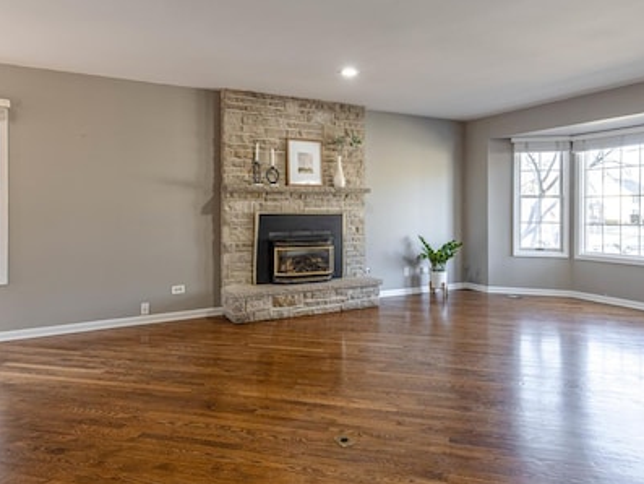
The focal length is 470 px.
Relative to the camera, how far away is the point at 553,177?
6.40 meters

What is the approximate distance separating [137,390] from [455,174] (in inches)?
210

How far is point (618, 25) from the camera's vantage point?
3.19m

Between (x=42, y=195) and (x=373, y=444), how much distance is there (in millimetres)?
3984

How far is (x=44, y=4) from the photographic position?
310cm

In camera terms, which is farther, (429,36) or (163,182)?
(163,182)

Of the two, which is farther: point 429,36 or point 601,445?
point 429,36

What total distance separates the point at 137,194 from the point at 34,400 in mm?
2433

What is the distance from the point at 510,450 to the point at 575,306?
401 cm

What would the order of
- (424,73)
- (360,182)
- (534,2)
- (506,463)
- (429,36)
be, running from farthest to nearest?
1. (360,182)
2. (424,73)
3. (429,36)
4. (534,2)
5. (506,463)

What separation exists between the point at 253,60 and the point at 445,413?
332cm

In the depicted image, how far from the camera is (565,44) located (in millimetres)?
3620

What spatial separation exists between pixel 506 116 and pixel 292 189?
10.7 ft

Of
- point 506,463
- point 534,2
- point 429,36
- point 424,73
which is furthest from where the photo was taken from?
point 424,73

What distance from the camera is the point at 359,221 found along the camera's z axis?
244 inches

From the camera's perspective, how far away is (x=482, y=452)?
2.39 m

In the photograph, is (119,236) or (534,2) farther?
(119,236)

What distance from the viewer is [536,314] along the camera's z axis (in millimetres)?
5333

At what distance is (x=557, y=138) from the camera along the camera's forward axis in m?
6.22

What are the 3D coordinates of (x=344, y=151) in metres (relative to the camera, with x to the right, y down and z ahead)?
(0.31, -1.20, 6.02)

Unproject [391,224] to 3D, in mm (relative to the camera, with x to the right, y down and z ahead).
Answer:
(1008, -260, 6556)

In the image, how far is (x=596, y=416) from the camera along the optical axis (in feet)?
9.01

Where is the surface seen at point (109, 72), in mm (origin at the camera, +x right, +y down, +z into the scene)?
(-2110, -1709, 4671)
